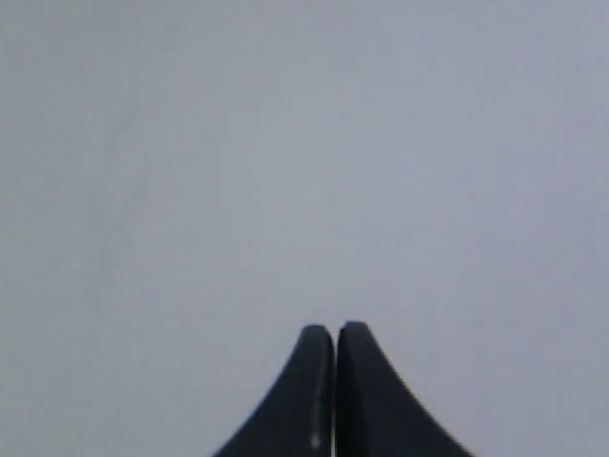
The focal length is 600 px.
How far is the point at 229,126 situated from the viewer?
1.210ft

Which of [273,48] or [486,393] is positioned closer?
[486,393]

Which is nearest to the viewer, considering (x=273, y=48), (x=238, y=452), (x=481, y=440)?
(x=238, y=452)

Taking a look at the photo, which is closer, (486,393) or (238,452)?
(238,452)

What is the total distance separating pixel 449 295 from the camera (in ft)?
1.115

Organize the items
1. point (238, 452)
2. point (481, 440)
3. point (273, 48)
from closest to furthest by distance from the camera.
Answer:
point (238, 452)
point (481, 440)
point (273, 48)

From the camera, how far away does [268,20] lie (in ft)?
1.228

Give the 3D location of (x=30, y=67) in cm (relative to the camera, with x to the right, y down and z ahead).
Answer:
(-17.2, -10.2, 39.1)

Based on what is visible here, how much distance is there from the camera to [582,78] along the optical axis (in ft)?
1.141

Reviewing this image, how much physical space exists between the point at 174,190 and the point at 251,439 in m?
0.303

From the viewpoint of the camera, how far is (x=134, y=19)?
386 mm

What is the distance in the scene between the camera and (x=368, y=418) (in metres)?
0.084

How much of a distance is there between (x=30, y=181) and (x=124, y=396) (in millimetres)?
142

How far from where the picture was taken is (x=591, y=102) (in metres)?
0.345

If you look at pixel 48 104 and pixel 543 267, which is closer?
pixel 543 267

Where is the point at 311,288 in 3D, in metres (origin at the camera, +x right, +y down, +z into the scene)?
(0.004, 0.035, 0.350)

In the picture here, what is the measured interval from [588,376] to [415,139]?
0.528 feet

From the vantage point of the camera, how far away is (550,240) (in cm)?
33.7

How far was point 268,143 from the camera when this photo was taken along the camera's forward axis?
1.195 ft

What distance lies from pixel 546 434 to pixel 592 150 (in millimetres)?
159

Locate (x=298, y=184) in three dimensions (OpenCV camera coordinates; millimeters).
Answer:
(-4, -26, 359)

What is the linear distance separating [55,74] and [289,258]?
0.618ft

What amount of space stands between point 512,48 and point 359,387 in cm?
31.6
